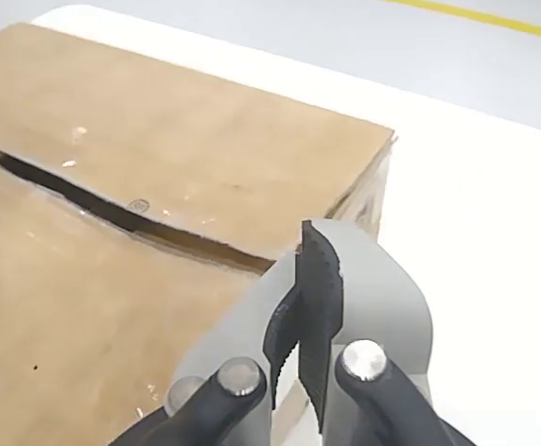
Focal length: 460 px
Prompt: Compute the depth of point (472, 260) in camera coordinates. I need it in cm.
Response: Point (472, 260) sits about 38.0 centimetres away.

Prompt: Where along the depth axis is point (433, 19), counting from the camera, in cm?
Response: Approximately 200.2 centimetres.

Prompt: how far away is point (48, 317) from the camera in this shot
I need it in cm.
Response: Around 17.7 centimetres.

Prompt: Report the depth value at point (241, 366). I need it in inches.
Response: Estimated at 3.4 inches.

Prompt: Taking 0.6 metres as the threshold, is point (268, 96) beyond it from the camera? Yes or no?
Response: no

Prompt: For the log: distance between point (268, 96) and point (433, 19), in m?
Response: Around 2.055 metres.

